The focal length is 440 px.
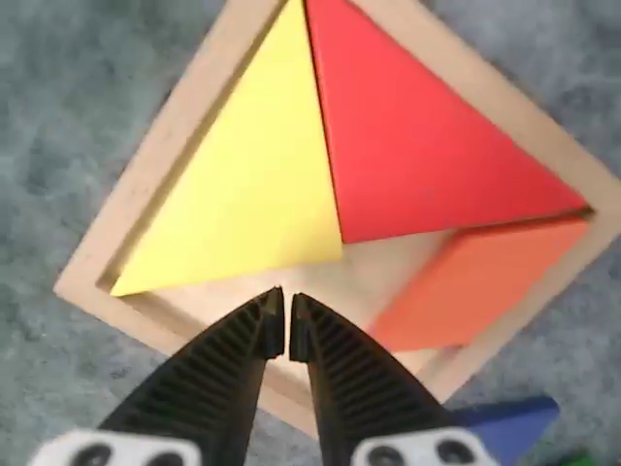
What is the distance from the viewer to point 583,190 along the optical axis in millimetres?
121

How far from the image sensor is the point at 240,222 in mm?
124

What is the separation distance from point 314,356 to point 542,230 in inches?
2.93

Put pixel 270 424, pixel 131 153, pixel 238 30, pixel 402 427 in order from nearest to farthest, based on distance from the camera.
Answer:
pixel 402 427
pixel 238 30
pixel 131 153
pixel 270 424

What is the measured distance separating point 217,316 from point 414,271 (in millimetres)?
64

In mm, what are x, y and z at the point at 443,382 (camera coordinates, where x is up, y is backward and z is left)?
(-50, -143, -45)

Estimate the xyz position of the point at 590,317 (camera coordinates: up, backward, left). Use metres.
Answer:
(-0.030, -0.146, -0.094)

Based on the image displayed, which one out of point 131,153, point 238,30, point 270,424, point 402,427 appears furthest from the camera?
point 270,424

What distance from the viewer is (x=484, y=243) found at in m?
0.125

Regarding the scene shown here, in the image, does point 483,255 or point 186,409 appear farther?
point 483,255

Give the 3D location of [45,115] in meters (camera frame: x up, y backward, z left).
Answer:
(0.032, -0.126, 0.074)

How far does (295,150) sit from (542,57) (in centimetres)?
7.1

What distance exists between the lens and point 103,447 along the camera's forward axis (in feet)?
0.237

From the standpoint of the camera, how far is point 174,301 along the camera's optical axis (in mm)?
140

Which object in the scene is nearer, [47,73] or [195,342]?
[195,342]

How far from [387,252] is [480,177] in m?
0.034

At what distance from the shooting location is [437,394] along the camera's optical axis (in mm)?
145

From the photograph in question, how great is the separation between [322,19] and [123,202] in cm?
7.2

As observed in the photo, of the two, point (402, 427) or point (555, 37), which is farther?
point (555, 37)

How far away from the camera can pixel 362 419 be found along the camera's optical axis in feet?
0.269

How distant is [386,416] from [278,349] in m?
0.037

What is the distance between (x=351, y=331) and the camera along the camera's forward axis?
0.346 ft

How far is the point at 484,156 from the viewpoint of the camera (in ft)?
0.384
